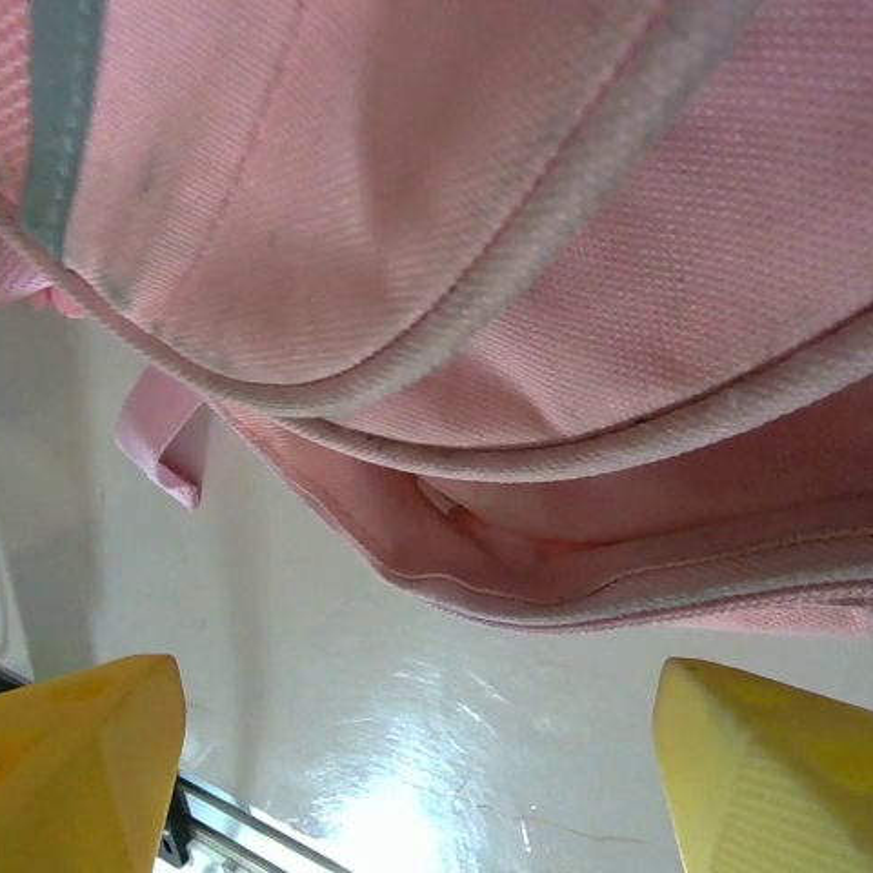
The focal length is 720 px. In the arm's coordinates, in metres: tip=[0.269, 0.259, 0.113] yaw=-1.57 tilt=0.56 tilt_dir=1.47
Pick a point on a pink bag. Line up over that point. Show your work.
Pink bag: at (597, 299)
Where the gripper would land: (536, 556)
Gap right in the image ≈ 0.012 m
Gap up in the image ≈ 0.049 m
Image right, in the arm's axes = (cos(yaw), sin(yaw)) = (cos(-1.57), sin(-1.57)) = (0.001, -1.000)
Image up, in the arm's axes = (-sin(yaw), cos(yaw)) = (1.000, 0.001)
Move = gap right · image right + gap up · image up = 0.012 · (0.001, -1.000) + 0.049 · (1.000, 0.001) = (0.049, -0.012) m
Target = tip + move = (0.269, 0.259) + (0.049, -0.012) = (0.318, 0.247) m
Distance to move = √(0.049² + (-0.012)²) = 0.050 m
Lined up to begin with (within 0.02 m)? 0.050 ≥ 0.02, so no
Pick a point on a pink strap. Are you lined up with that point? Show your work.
Pink strap: at (160, 408)
Where the gripper would land: (536, 556)
Gap right in the image ≈ -0.152 m
Gap up in the image ≈ -0.019 m (as if seen from straight overhead; perspective puts the point's pixel above the landing spot)
Image right, in the arm's axes = (cos(yaw), sin(yaw)) = (cos(-1.57), sin(-1.57)) = (0.001, -1.000)
Image up, in the arm's axes = (-sin(yaw), cos(yaw)) = (1.000, 0.001)
Move = gap right · image right + gap up · image up = -0.152 · (0.001, -1.000) + (-0.019) · (1.000, 0.001) = (-0.019, 0.152) m
Target = tip + move = (0.269, 0.259) + (-0.019, 0.152) = (0.250, 0.411) m
Distance to move = √((-0.019)² + 0.152²) = 0.153 m
Lined up (within 0.02 m)? 0.153 ≥ 0.02, so no
